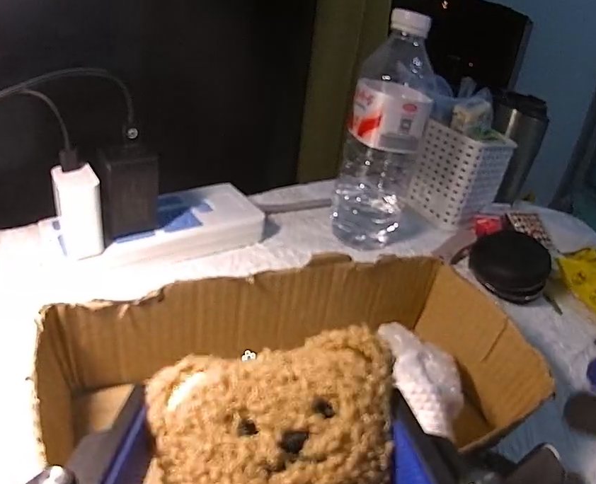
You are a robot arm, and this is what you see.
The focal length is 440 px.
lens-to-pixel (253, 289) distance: 23.9 cm
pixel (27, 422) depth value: 19.2 cm
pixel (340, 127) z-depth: 101.0 cm
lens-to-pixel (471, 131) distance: 43.8 cm
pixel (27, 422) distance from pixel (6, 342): 6.9 cm
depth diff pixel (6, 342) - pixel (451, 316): -5.9 cm
